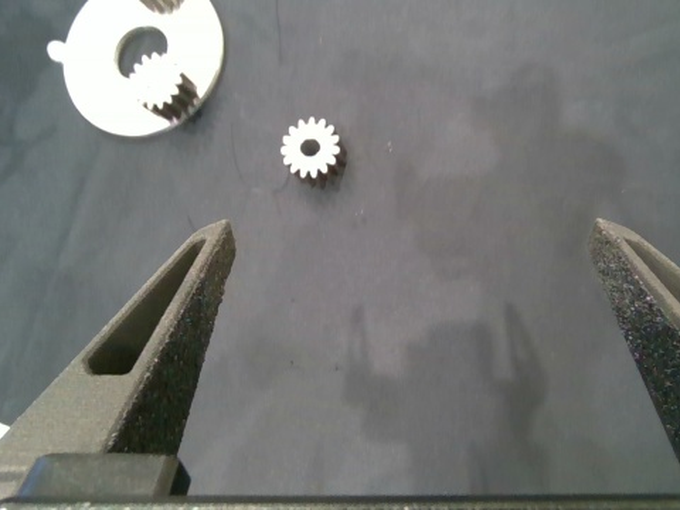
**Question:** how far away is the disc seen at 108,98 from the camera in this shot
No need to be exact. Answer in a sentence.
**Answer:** The disc seen at 108,98 sits 38 cm from the camera.

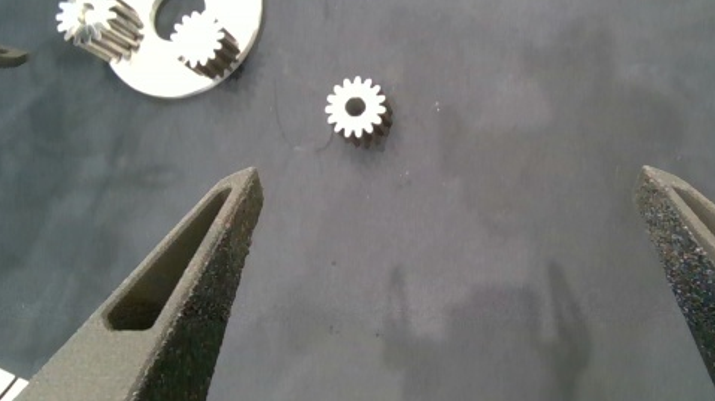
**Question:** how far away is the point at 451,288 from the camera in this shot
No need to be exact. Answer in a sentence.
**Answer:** The point at 451,288 sits 32 cm from the camera.

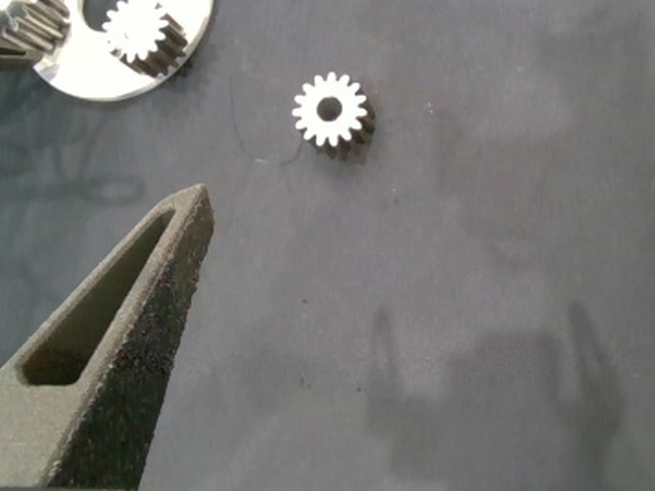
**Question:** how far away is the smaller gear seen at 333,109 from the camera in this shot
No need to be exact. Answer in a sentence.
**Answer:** The smaller gear seen at 333,109 sits 33 cm from the camera.

